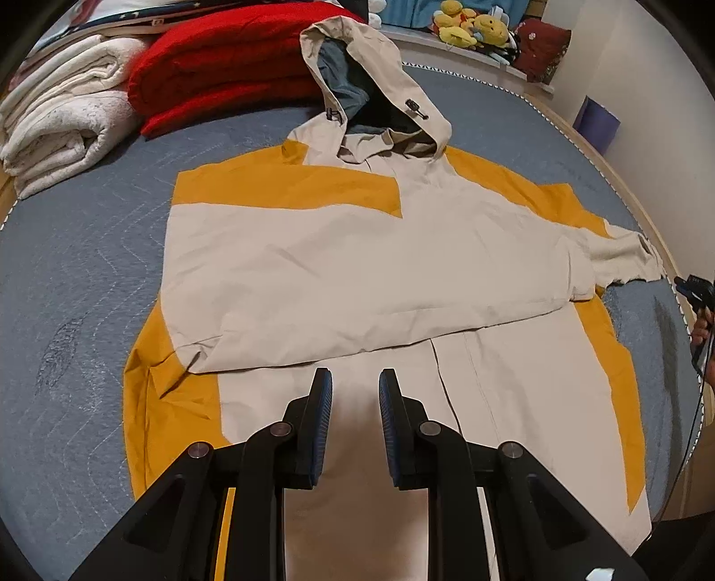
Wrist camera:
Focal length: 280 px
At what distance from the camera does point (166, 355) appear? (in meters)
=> Somewhere near 0.195 m.
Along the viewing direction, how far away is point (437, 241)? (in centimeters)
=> That's 29.2 cm.
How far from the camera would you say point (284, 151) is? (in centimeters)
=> I'd estimate 33.8 cm.
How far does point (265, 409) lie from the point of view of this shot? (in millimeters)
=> The camera is 185 mm from point (265, 409).
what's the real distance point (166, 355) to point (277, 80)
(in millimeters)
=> Around 533 mm, point to point.
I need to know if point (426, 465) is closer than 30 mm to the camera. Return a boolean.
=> false
